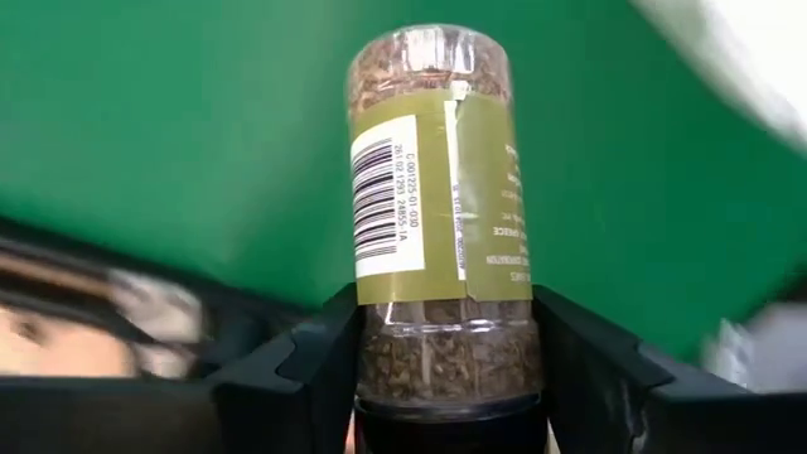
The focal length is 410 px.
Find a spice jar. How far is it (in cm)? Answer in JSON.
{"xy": [449, 361], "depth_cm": 7.4}
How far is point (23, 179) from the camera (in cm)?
26.6
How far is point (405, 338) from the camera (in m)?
0.077
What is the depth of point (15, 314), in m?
0.336
